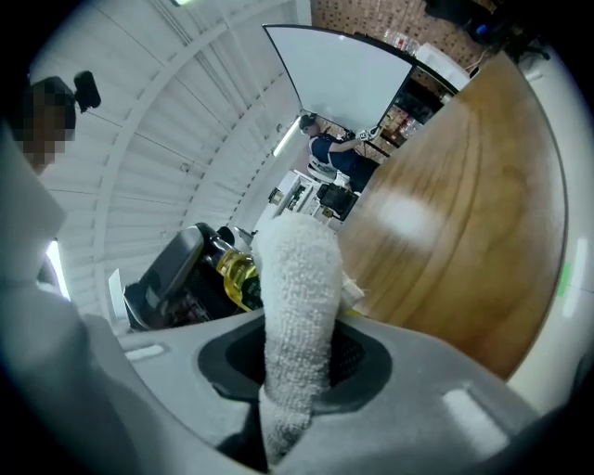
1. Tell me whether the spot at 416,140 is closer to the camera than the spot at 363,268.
Nope
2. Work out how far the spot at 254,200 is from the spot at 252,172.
I get 831 millimeters.
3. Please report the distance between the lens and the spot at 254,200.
Around 3861 millimeters.
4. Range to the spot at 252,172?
About 3327 millimeters.
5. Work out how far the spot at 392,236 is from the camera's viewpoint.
The spot at 392,236 sits about 183 millimeters away.
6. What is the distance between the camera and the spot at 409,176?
Roughly 213 millimeters.
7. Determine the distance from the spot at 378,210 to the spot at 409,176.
Somewhere around 99 millimeters.
